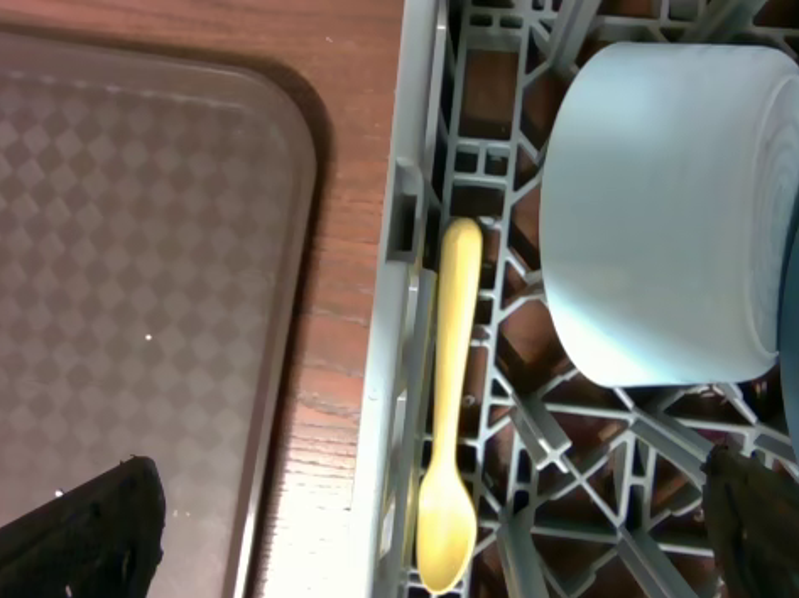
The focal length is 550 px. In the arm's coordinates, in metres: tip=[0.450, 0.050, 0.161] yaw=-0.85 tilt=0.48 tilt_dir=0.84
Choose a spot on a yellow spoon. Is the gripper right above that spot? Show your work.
Yellow spoon: pixel (445, 516)
Where the gripper would land: (445, 396)
Offset right in the image: about 0.000 m
Offset up in the image: about -0.051 m
Image right, in the arm's axes = (cos(yaw), sin(yaw)) = (cos(-0.85), sin(-0.85)) = (0.660, -0.751)
Image up, in the arm's axes = (-sin(yaw), cos(yaw)) = (0.751, 0.660)
Move = offset right * image right + offset up * image up = 0.000 * (0.660, -0.751) + (-0.051) * (0.751, 0.660) = (-0.038, -0.034) m
New position = tip + move = (0.450, 0.050) + (-0.038, -0.034) = (0.412, 0.016) m
Distance to move = sqrt((-0.038)^2 + (-0.034)^2) = 0.051 m
Lined up (within 0.02 m)? 0.051 >= 0.02, so no
